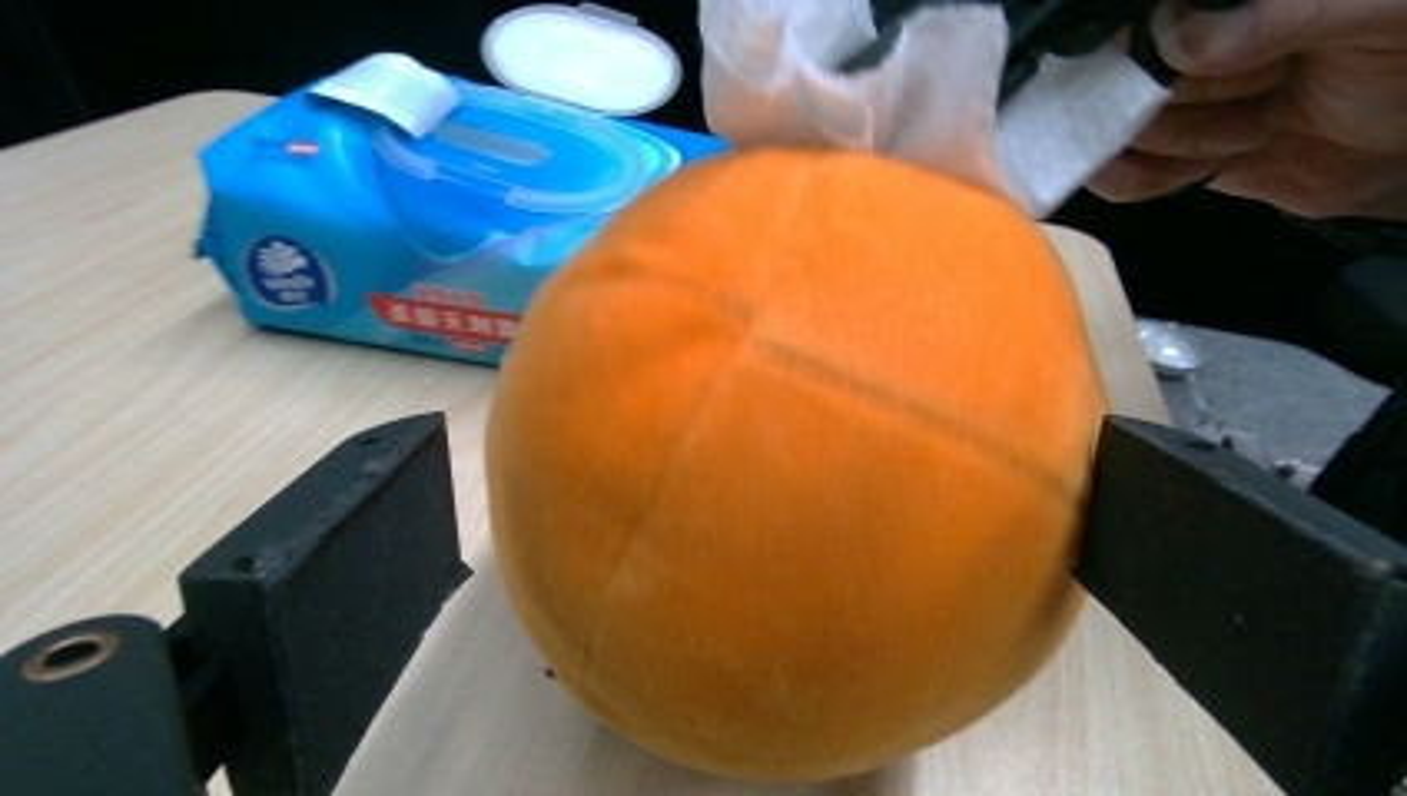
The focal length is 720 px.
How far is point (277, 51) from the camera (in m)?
0.968
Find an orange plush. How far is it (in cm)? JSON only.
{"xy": [798, 406], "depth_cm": 7.7}
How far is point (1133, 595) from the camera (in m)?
0.087
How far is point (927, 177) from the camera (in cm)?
10.6
